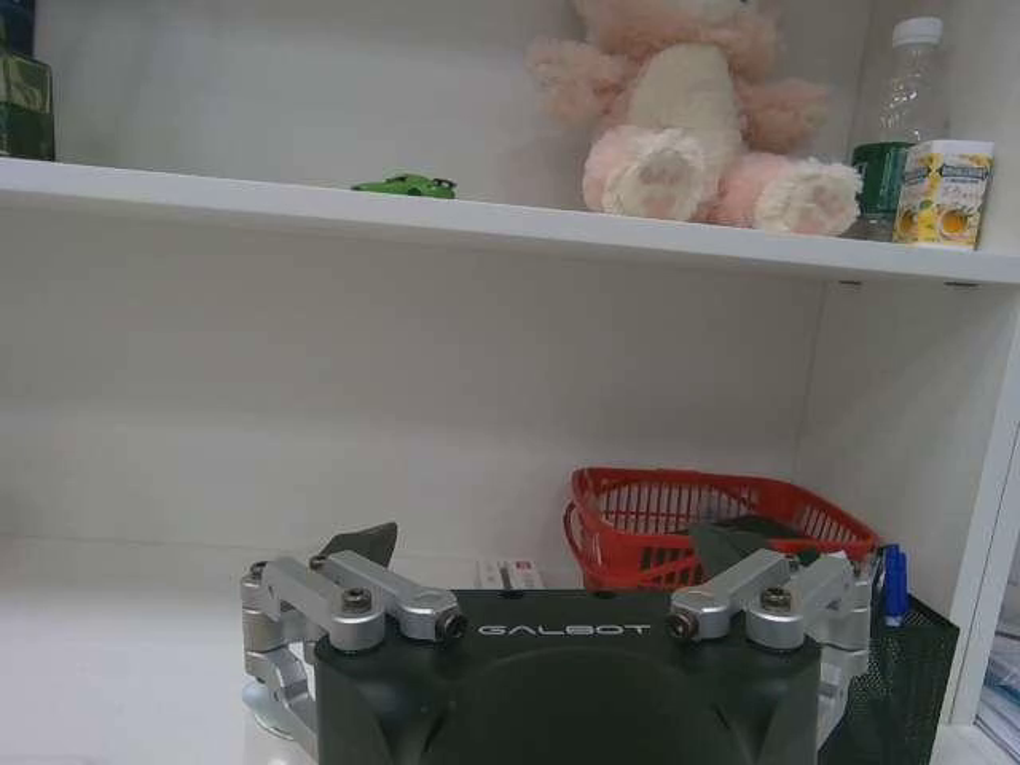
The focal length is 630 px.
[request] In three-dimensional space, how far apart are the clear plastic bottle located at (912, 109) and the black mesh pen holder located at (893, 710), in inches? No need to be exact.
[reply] 17 inches.
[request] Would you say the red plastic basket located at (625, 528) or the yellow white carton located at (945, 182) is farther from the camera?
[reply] The red plastic basket.
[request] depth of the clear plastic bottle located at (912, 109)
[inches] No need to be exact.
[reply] 19 inches.
